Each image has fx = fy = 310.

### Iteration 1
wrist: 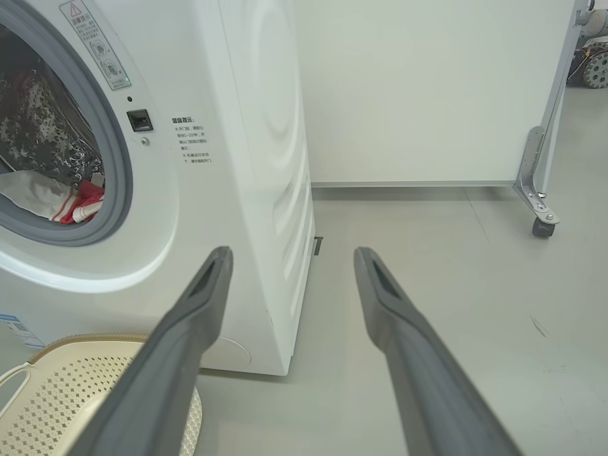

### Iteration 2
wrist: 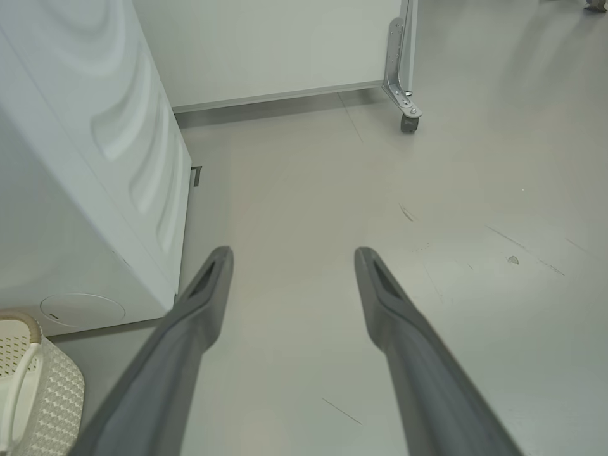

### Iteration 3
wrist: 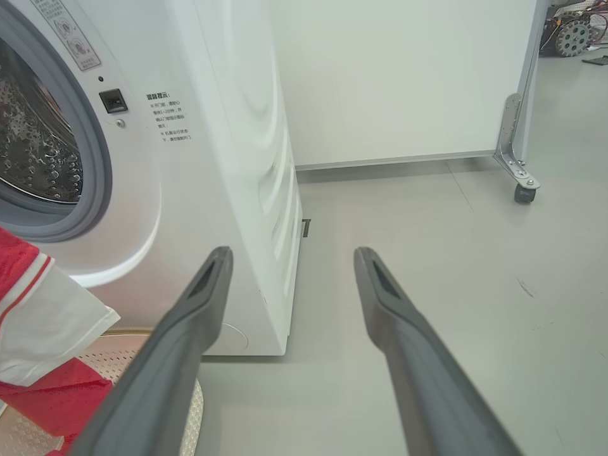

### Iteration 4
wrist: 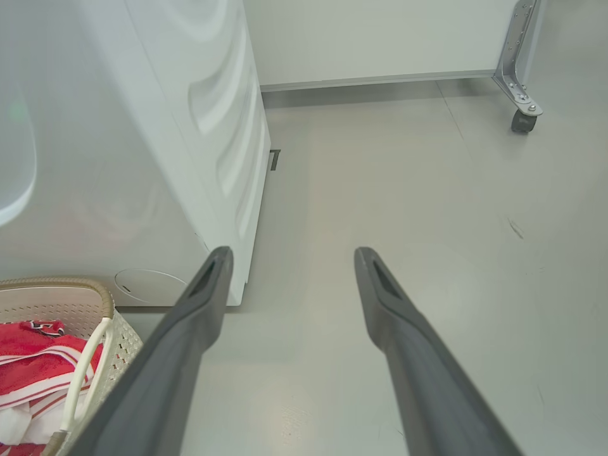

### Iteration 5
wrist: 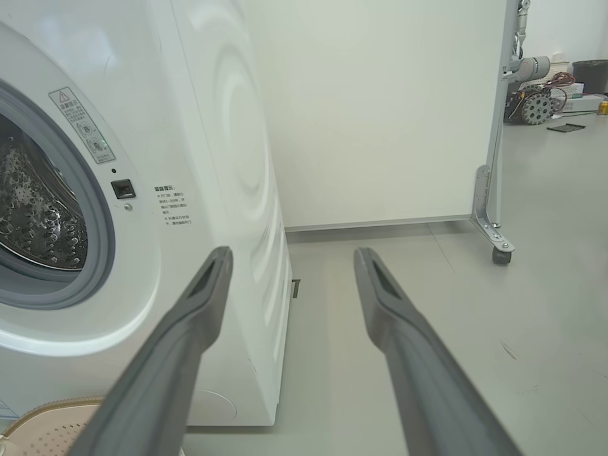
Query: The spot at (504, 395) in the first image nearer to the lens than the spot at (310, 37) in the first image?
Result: yes
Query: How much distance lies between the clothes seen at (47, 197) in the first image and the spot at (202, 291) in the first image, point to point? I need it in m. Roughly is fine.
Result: 0.54
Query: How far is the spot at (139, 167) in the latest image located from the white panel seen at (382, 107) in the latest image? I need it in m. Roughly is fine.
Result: 0.68
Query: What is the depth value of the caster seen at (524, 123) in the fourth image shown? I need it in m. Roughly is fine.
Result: 0.69
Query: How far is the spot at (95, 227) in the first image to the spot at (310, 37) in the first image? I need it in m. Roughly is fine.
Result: 0.64
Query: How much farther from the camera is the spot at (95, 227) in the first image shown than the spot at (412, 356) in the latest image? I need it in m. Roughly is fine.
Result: 0.31
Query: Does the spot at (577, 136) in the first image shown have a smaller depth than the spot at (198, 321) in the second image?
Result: no
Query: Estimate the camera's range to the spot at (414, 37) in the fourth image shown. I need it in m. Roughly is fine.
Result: 0.71
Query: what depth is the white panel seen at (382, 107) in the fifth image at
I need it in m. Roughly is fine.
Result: 0.81
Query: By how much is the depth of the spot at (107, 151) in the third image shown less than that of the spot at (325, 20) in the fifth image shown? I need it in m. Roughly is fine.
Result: 0.40
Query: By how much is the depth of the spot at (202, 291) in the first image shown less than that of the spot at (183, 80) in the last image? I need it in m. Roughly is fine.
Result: 0.19
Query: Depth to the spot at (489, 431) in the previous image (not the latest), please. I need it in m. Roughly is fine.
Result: 0.05
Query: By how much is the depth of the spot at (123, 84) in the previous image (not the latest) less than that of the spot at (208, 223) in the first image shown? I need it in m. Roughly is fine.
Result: 0.14
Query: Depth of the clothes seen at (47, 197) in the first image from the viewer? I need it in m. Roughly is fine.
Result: 0.46
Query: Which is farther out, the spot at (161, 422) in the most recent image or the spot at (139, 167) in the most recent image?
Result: spot at (139, 167) in the most recent image
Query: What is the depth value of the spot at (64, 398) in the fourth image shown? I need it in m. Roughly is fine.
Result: 0.34
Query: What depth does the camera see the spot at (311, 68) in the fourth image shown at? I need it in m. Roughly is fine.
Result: 0.77
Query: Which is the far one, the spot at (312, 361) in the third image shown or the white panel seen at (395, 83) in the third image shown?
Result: white panel seen at (395, 83) in the third image shown
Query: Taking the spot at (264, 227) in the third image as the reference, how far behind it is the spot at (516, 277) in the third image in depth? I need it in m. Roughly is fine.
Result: 0.19
